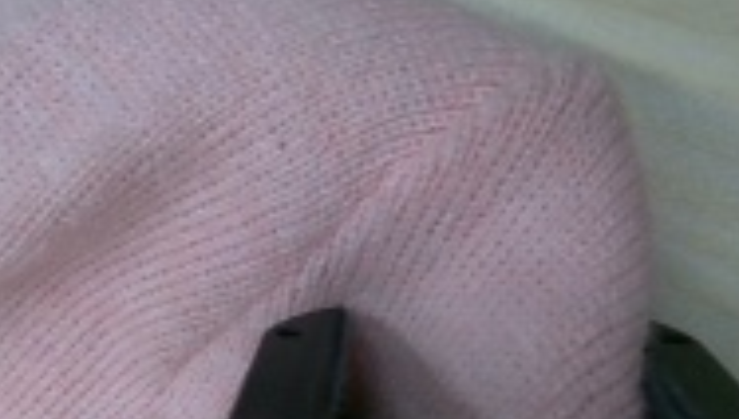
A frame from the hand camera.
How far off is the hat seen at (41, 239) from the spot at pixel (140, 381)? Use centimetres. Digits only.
2.2
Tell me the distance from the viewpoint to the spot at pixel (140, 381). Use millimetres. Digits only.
109
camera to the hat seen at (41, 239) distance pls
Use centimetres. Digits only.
11.0
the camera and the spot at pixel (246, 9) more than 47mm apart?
yes
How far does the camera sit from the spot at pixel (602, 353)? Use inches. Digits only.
3.3
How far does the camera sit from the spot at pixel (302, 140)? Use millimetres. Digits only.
99
